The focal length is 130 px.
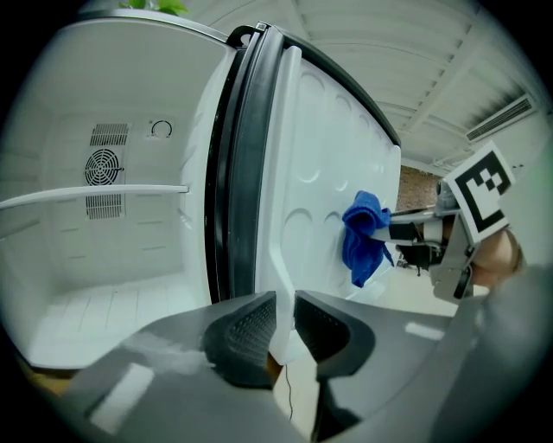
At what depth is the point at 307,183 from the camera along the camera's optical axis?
141 millimetres

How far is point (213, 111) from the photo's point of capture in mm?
103

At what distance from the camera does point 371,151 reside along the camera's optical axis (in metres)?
0.197

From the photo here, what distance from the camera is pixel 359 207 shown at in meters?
0.132

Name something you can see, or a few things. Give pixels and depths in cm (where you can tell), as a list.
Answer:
- door panel [320,157]: 14.2 cm
- cloth [363,238]: 16.6 cm
- wire shelf [97,189]

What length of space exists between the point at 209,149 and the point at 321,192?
0.136 metres

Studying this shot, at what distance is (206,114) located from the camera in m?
0.102

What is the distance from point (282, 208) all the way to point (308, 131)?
97 mm

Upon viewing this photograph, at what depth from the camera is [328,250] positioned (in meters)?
0.188

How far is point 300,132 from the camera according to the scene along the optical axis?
12.2 centimetres

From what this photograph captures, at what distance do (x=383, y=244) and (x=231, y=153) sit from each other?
8.44 inches

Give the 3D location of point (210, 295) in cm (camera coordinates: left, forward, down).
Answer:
(9.2, 14.5, 9.2)

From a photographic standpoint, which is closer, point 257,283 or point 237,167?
point 237,167

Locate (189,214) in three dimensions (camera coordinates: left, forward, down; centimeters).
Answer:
(10.8, 13.4, -1.3)

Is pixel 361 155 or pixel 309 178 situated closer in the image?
pixel 309 178

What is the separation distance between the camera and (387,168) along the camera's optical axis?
0.796ft

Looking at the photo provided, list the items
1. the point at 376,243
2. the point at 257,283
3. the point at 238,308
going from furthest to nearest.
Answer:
the point at 376,243, the point at 257,283, the point at 238,308

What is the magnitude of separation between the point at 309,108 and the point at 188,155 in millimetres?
161
